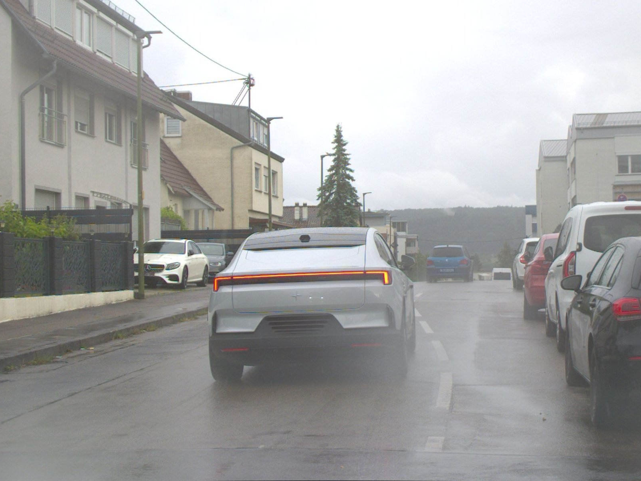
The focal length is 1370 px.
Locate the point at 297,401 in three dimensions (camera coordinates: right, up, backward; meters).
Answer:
(-0.21, -1.44, -12.38)

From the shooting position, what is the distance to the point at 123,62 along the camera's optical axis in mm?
43847

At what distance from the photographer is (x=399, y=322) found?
1294 centimetres

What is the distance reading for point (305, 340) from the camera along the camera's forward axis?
12637 millimetres

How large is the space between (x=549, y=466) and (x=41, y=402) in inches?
231

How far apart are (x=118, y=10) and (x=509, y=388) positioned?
32.2m

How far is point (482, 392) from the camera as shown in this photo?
12.9 m

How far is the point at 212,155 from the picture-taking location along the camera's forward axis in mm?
69076

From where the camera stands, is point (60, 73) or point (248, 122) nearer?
point (60, 73)

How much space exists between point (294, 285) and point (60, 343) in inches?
291

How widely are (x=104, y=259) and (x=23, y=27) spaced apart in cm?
863

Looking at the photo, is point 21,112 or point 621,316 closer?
point 621,316

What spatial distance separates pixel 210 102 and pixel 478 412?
60366 mm

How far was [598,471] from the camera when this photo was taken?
9.62 meters

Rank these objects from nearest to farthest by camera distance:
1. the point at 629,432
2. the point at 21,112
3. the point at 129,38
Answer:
the point at 629,432
the point at 21,112
the point at 129,38

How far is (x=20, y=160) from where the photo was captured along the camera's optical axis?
34329mm

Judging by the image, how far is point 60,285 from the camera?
84.8 ft

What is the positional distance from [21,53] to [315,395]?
2386 cm

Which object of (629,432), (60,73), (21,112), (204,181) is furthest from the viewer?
(204,181)

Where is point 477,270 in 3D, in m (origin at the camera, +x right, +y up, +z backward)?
(6.18, -1.18, -53.97)

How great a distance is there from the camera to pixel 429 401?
475 inches

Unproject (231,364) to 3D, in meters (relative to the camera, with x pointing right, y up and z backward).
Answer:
(-0.82, -1.13, -12.66)

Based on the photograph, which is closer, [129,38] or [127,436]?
[127,436]
